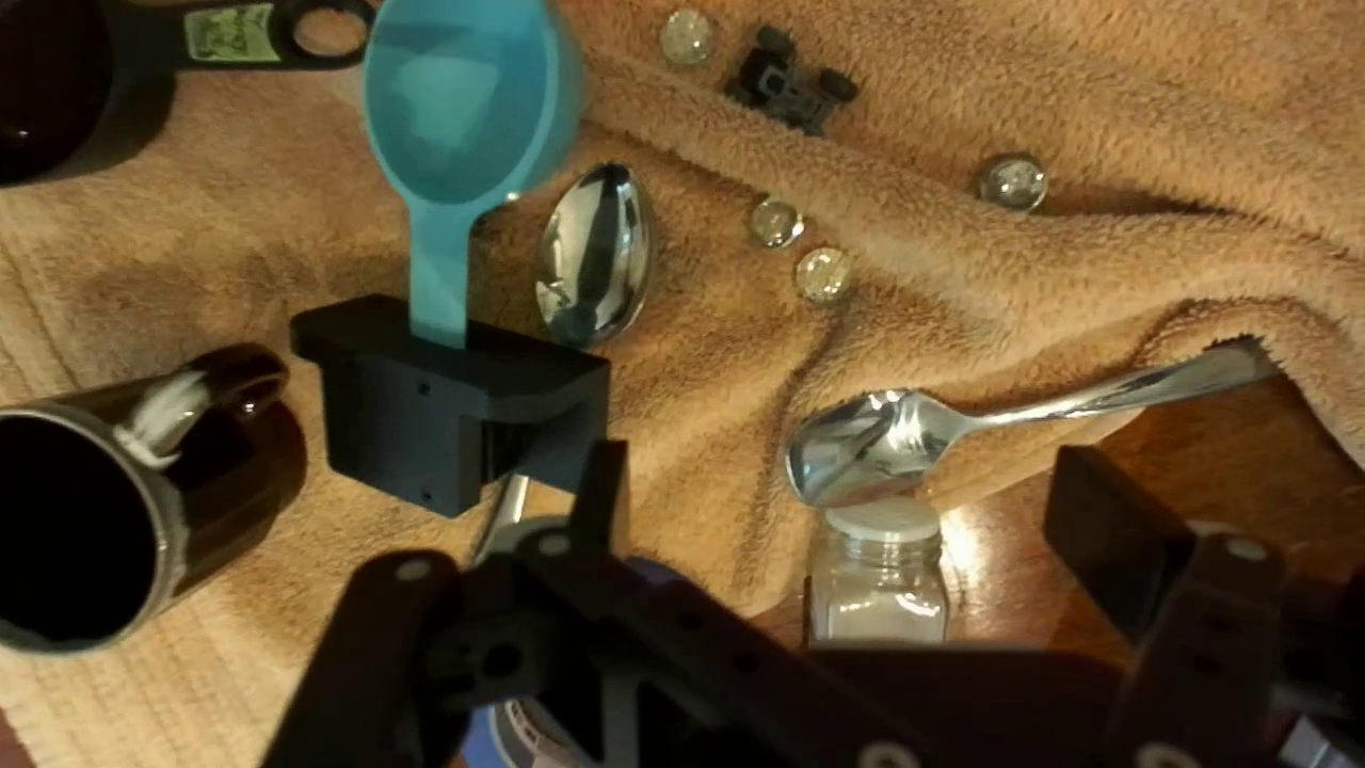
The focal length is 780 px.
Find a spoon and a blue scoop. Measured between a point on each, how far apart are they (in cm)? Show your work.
Spoon: pixel (865, 449), depth ≈ 26.4 cm
Blue scoop: pixel (471, 60), depth ≈ 23.2 cm
Offset in the image plane ≈ 17.1 cm
Depth offset = 26.4 - 23.2 = 3.2 cm
Straight-line distance = sqrt(offset in the image plane^2 + depth offset^2) = sqrt(17.1^2 + 3.2^2) = 17.4 cm
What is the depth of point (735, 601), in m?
0.298
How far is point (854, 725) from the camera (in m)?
0.073
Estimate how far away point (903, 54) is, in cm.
25.4
